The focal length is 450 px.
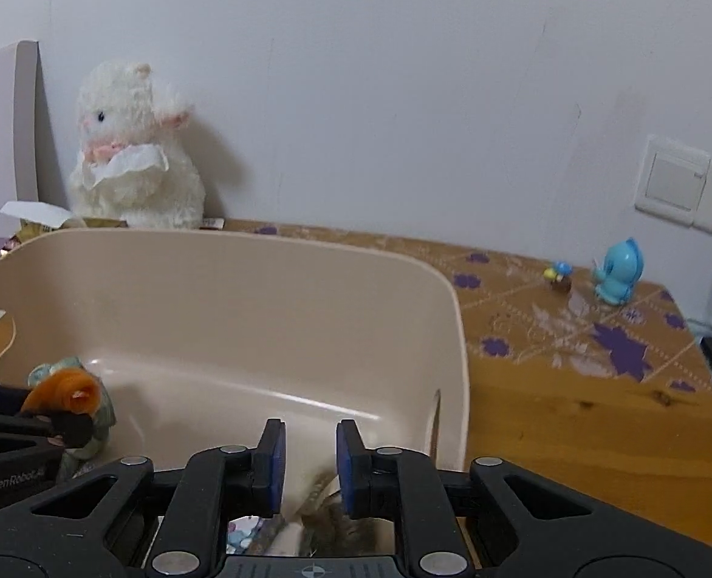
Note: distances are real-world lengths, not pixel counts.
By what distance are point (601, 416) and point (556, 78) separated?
13.23 inches

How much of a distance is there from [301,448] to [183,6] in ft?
1.635

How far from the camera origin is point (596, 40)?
0.378 m

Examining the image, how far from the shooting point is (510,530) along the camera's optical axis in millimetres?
65

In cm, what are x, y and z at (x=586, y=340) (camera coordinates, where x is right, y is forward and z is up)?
(21.9, 38.8, -4.4)

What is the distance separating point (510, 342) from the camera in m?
0.383

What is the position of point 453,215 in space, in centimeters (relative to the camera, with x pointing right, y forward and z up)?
(11.4, 52.0, 8.6)

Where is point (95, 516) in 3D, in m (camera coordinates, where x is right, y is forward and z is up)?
(-0.042, 0.058, -0.037)

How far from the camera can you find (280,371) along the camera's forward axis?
30.6 centimetres

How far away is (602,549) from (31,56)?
75.8 cm

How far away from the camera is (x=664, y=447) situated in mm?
280

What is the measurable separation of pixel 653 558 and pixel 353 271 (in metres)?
0.220

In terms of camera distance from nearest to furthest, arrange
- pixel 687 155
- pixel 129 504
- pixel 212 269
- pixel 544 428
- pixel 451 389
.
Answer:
pixel 129 504 < pixel 451 389 < pixel 212 269 < pixel 544 428 < pixel 687 155

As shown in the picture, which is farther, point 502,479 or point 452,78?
point 452,78

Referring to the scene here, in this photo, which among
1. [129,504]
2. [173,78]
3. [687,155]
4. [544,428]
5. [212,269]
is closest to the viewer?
[129,504]

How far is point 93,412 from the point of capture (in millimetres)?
193

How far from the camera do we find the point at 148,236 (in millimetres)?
273

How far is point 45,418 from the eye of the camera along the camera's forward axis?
15.9 centimetres

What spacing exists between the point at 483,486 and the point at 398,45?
45.9 centimetres

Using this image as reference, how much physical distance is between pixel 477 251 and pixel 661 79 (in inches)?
12.20

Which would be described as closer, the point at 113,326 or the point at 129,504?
the point at 129,504

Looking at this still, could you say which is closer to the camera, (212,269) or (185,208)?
(212,269)

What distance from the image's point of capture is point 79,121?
426mm
